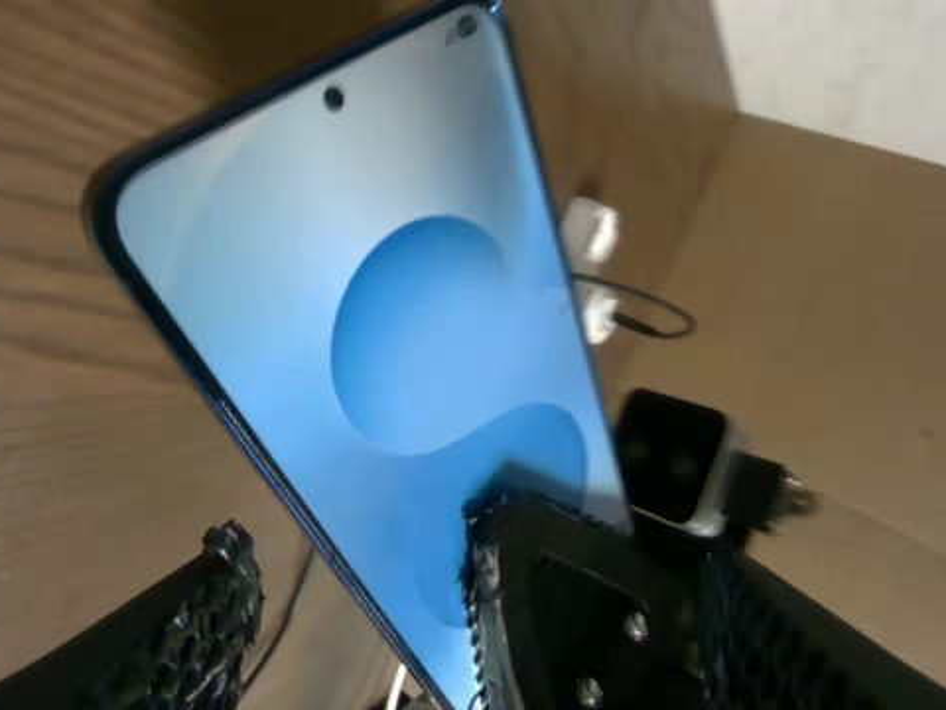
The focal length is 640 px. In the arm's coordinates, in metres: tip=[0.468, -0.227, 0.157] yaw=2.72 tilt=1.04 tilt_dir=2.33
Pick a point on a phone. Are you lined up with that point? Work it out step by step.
Phone: at (326, 227)
Where the gripper would land if lowered vertically: (313, 482)
Error right in the image ≈ 0.021 m
Error up in the image ≈ 0.037 m
Image right, in the arm's axes = (cos(yaw), sin(yaw)) = (cos(2.72), sin(2.72)) = (-0.912, 0.409)
Image up, in the arm's axes = (-sin(yaw), cos(yaw)) = (-0.409, -0.912)
Move = error right × image right + error up × image up = 0.021 × (-0.912, 0.409) + 0.037 × (-0.409, -0.912) = (-0.034, -0.025) m
Goal = tip + move = (0.468, -0.227) + (-0.034, -0.025) = (0.434, -0.252) m
Length of the move = √((-0.034)² + (-0.025)²) = 0.042 m
Lined up (within 0.02 m)? 0.042 ≥ 0.02, so no
